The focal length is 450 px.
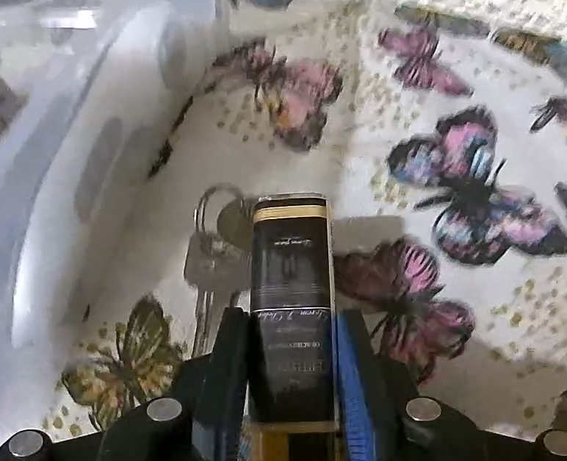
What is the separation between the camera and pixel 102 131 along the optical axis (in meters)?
0.149

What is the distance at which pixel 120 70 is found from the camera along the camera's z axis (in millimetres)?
156

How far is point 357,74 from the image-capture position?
0.203 m

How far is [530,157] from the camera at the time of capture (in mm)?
178

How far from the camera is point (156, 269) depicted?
0.153m

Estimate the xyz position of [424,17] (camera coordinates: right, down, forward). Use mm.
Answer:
(79, -119, 226)

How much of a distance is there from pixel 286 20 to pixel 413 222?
13.5 centimetres

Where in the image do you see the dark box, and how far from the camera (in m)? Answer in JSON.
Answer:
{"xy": [292, 307], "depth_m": 0.118}

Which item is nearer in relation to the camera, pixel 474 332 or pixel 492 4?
pixel 474 332

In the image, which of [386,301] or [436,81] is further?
[436,81]

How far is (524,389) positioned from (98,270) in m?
0.150

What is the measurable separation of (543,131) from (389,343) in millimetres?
129

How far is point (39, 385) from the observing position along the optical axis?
0.126 m

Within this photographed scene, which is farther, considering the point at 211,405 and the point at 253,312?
the point at 253,312

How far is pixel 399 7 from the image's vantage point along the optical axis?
0.753 ft

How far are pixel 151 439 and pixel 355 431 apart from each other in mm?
39

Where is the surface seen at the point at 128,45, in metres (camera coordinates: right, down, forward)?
(-0.060, -0.071, 0.159)

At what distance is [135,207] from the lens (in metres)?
0.167
